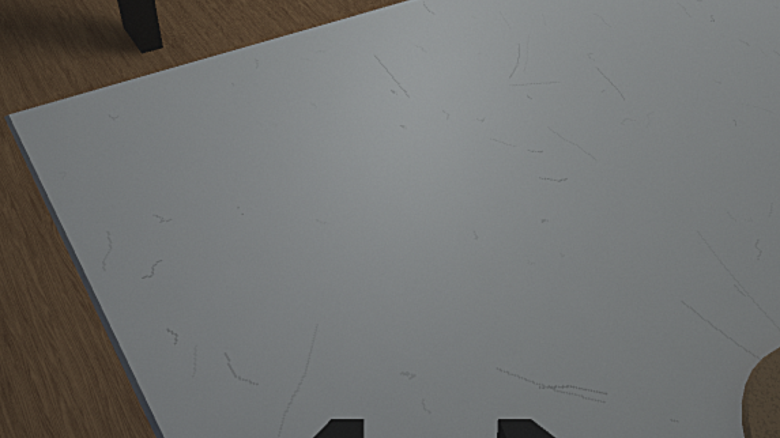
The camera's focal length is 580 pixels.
For the point at column 78, row 143, what's the left/right correction for the gripper? Round it.
6 inches to the left.
please estimate depth for the point at column 635, row 102
Round it.
~13 inches.
Is the point at column 635, row 102 sitting left or right of the fingertips?
Right.
distance from camera to the point at column 422, row 177? Round it.
~10 inches.
